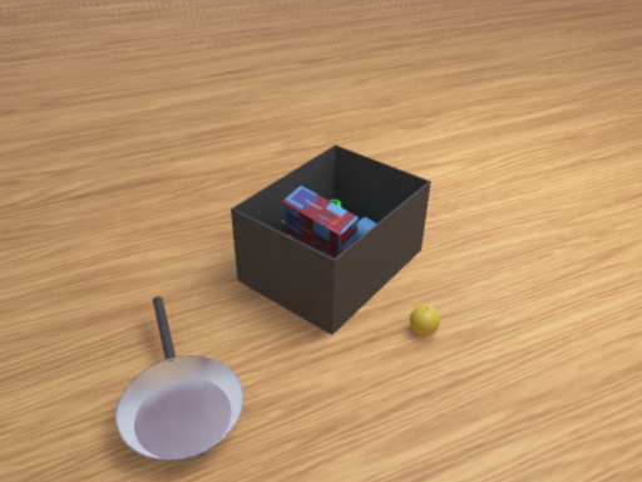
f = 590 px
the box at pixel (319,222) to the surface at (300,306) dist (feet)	0.7
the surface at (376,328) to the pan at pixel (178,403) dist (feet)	1.5
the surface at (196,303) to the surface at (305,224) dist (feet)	1.1
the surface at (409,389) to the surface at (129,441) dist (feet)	1.8
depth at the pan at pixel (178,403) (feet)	3.9
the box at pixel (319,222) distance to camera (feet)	4.3
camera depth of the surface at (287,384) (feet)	4.1
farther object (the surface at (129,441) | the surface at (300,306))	surface at (300,306)
